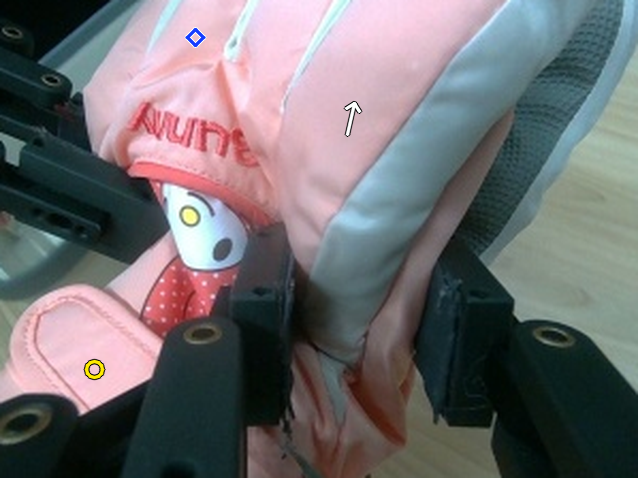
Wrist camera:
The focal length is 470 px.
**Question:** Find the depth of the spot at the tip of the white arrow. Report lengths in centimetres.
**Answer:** 7.2 cm.

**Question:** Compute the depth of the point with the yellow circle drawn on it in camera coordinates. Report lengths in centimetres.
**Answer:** 8.1 cm.

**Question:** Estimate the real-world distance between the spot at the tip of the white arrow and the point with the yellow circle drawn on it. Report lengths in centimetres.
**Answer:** 6.4 cm.

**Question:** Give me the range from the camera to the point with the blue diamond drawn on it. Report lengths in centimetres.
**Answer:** 9.8 cm.

